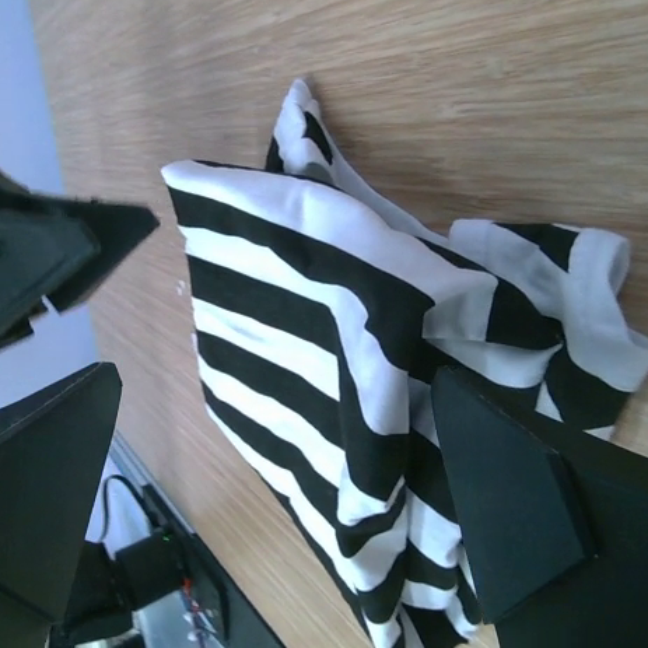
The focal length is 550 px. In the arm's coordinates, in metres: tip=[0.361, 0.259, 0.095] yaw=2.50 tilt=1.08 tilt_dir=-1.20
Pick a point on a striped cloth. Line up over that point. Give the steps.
Striped cloth: at (333, 304)
Where the gripper would land: (354, 352)
Error right in the image: about -0.022 m
Error up in the image: about 0.006 m
Image right, in the arm's axes = (cos(yaw), sin(yaw)) = (cos(2.50), sin(2.50)) = (-0.801, 0.598)
Image up, in the arm's axes = (-sin(yaw), cos(yaw)) = (-0.598, -0.801)
Move = error right * image right + error up * image up = -0.022 * (-0.801, 0.598) + 0.006 * (-0.598, -0.801) = (0.014, -0.018) m
Target = tip + move = (0.361, 0.259) + (0.014, -0.018) = (0.375, 0.241) m
Length of the move = sqrt(0.014^2 + (-0.018)^2) = 0.023 m
Lined up already (within 0.02 m)? 0.023 >= 0.02, so no
